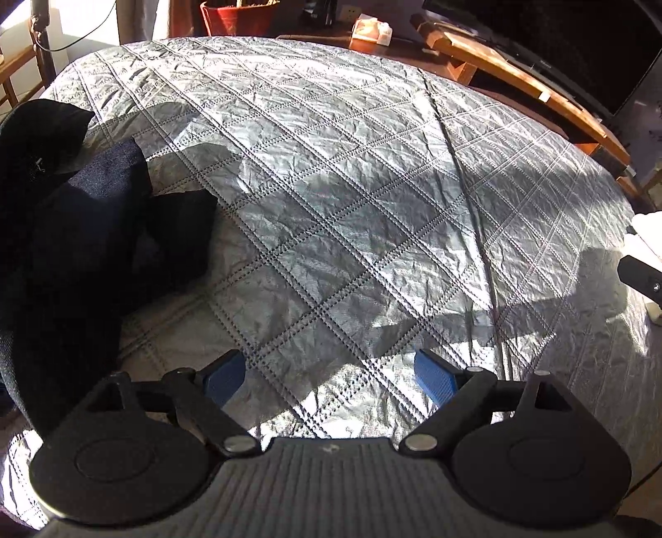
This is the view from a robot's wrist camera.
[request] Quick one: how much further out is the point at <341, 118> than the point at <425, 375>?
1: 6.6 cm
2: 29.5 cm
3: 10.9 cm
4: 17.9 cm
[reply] 4
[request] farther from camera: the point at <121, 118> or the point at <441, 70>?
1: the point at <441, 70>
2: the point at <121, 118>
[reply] 1
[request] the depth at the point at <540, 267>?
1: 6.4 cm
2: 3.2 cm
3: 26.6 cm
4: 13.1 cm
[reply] 3
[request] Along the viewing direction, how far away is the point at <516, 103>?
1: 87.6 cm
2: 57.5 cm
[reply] 1
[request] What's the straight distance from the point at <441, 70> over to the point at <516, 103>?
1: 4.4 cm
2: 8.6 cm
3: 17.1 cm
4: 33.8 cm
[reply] 4
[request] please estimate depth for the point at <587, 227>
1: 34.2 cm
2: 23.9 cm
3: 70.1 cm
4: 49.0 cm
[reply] 1
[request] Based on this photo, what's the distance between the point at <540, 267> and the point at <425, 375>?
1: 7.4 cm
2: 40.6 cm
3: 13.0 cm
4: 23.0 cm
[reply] 4
